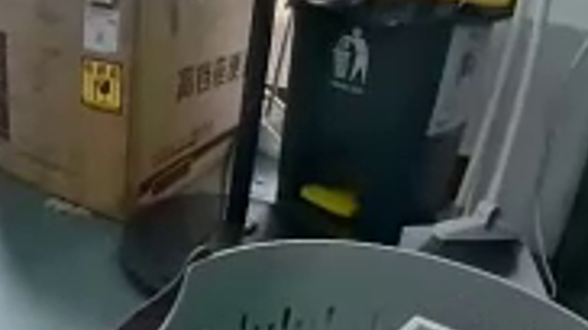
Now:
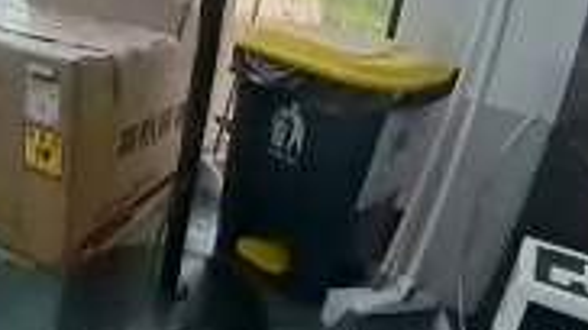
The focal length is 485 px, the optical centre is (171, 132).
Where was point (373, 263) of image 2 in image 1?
[445, 201]
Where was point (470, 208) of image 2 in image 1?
[542, 133]
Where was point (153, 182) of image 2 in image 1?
[211, 134]
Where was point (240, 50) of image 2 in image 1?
out of view
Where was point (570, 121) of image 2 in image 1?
out of view
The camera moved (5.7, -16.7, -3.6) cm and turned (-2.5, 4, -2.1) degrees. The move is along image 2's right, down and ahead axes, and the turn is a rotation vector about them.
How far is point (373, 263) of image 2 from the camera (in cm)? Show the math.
In image 1: (445, 201)
Lens distortion: too large to triangulate
Estimated depth ~ 109.4 cm
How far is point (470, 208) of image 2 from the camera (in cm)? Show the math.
In image 1: (542, 133)
Lens distortion: too large to triangulate
Estimated depth ~ 93.0 cm
